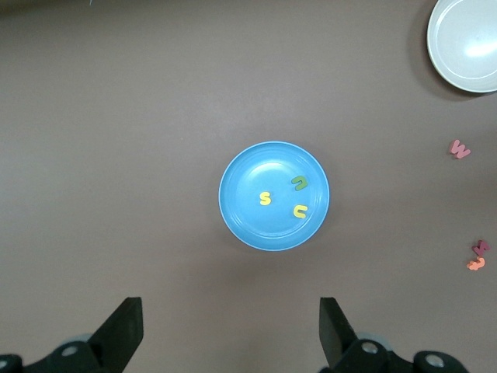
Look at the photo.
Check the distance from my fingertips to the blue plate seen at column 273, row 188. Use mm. Distance is 396 mm.
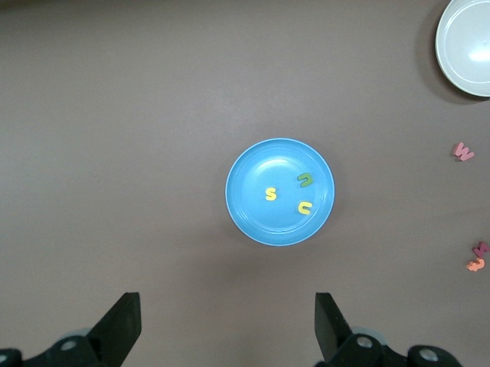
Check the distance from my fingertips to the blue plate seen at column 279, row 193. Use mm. Distance is 399 mm.
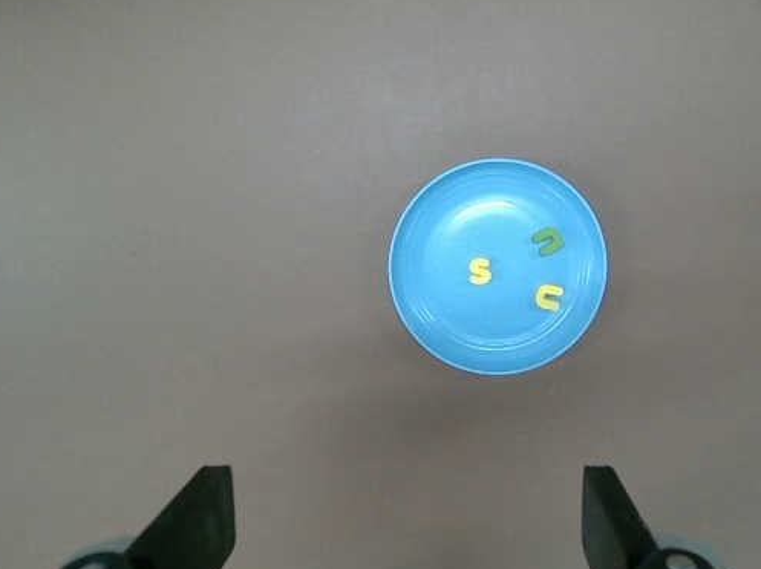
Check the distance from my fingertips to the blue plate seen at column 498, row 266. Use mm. Distance is 396 mm.
